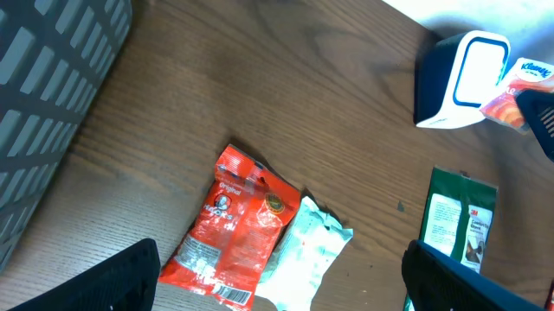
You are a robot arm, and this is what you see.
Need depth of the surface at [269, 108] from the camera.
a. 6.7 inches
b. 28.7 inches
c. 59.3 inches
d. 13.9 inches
d
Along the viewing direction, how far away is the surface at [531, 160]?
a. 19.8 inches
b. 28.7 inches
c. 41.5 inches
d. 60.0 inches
a
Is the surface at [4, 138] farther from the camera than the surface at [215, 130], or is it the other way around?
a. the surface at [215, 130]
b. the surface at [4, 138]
a
